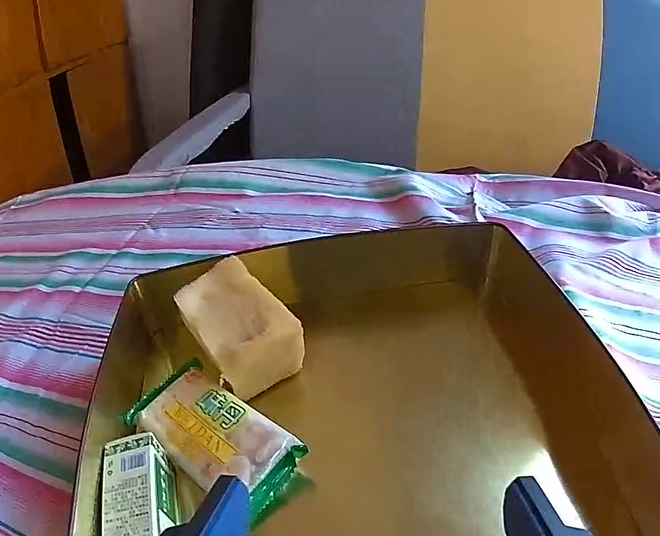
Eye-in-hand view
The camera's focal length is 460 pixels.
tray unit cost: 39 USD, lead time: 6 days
Q1. Measure how much further back point <594, 83> is relative to point <3, 452>. Round it.
A1. 56cm.

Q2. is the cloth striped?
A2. Yes, it's striped.

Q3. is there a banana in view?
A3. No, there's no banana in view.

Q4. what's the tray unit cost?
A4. 39 USD

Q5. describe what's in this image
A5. A gold tray on a striped cloth holds a pale yellow block, a green-edged snack packet and a small green-and-white box, with gripper tips at the bottom edge.

Q6. Checking: how far is the dark red cloth at <625, 170> from the gold tin tray at <632, 405>? Round it.
A6. 58cm.

